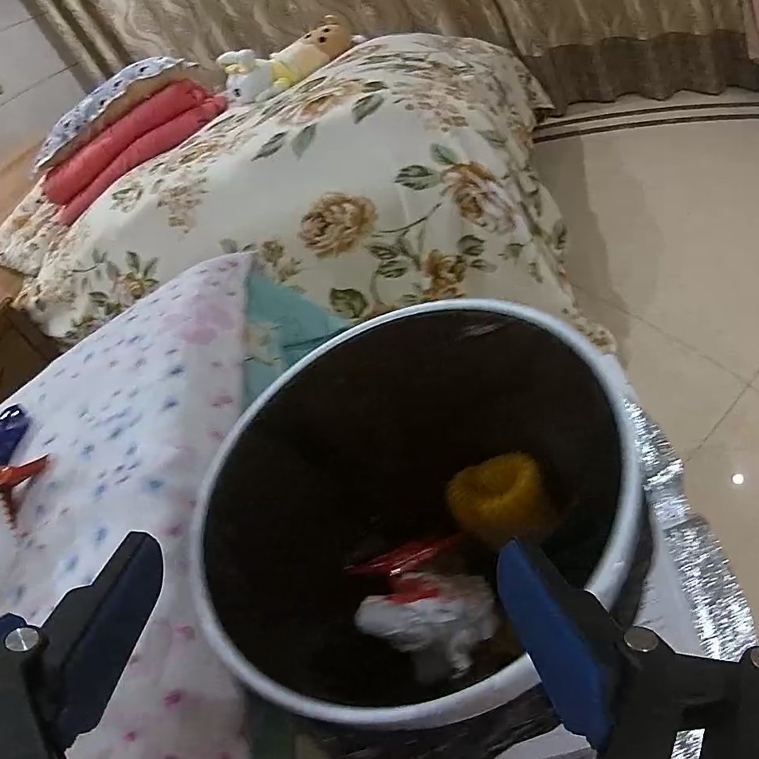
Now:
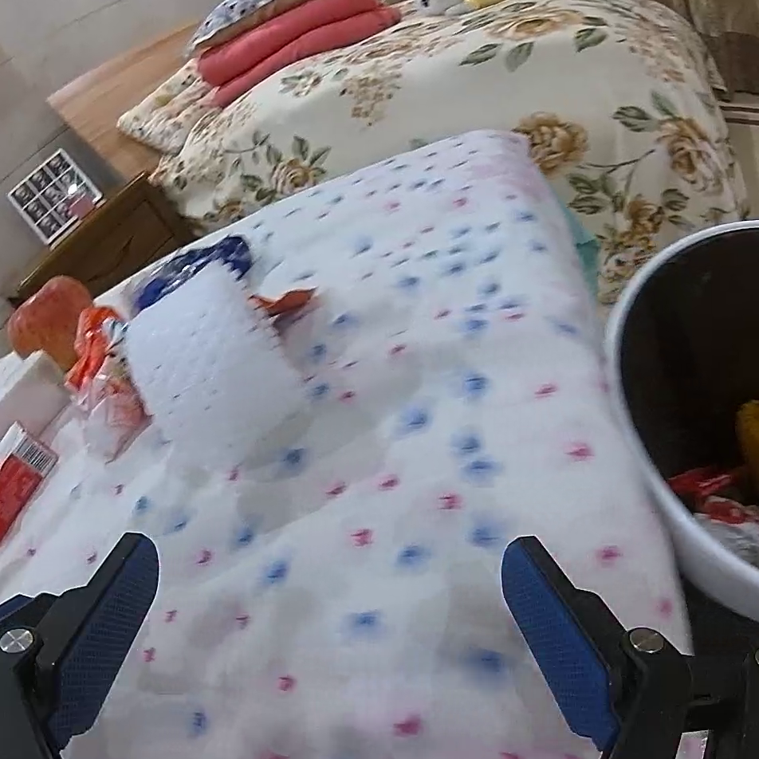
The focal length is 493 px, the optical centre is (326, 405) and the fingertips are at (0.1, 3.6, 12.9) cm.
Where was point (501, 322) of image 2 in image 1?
[113, 486]
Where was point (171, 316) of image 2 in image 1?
out of view
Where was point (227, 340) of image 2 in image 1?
out of view
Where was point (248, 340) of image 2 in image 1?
out of view
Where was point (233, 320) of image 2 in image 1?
out of view
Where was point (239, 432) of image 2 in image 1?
out of view
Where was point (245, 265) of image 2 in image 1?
[20, 431]
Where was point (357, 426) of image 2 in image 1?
[45, 570]
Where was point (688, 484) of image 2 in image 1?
[382, 566]
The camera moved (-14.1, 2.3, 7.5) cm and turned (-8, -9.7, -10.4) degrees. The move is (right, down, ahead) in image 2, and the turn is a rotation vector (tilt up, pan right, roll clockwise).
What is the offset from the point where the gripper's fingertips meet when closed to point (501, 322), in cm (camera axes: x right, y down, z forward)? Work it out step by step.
Match in image 1: (113, 486)
Lens distortion: too large to triangulate
Depth by eye: about 18.8 cm
Right of the camera: about 7.1 cm
Down from the camera: about -3.4 cm
From the fingertips = (right, down, depth) - fingertips = (7.1, -3.4, 18.8) - (0.1, 3.6, 12.9) = (7.0, -7.0, 5.9) cm
Between the fingers? no
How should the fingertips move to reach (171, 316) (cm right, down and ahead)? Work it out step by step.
Match in image 1: out of view, so can't triangulate
Depth by eye: about 19.0 cm
Right of the camera: about -6.3 cm
Down from the camera: about -3.6 cm
From the fingertips = (right, down, depth) - fingertips = (-6.3, -3.6, 19.0) - (0.1, 3.6, 12.9) = (-6.4, -7.2, 6.1) cm
Between the fingers? no
